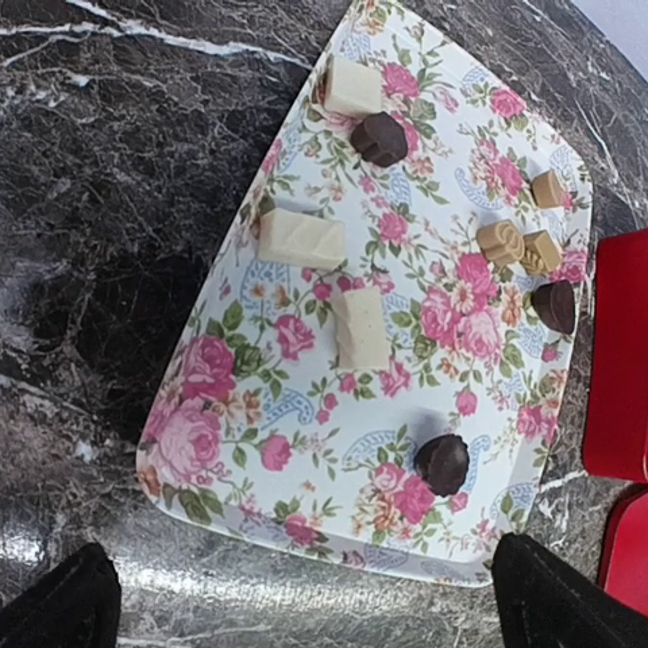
fingertip offset to the tan chocolate at pixel (500, 239) = right 106 mm / up 35 mm / forward 169 mm
remaining stroke from the jaw tips to the dark chocolate at pixel (380, 141) = 162 mm
range to the flowery tray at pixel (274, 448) from gripper tips = 100 mm
gripper move toward the red box at pixel (631, 276) = right 231 mm / up 11 mm / forward 197 mm
the dark chocolate at pixel (380, 141) left/right from fingers = right 36 mm
